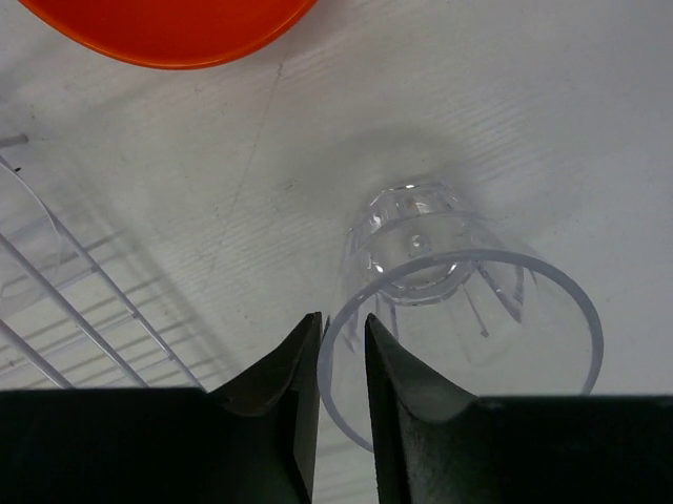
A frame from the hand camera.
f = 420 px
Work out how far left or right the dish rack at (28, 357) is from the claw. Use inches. From here, 7.4 inches left.
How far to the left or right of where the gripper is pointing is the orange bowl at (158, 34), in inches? Roughly 2.1 inches left for the orange bowl.
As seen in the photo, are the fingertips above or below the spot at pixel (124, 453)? In the photo, the fingertips are above the spot at pixel (124, 453).
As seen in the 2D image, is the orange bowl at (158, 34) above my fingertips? Yes.
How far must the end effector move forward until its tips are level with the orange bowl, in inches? Roughly 1.7 inches ahead of the tips.
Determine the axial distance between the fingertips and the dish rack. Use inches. The dish rack is 1.1 inches ahead.
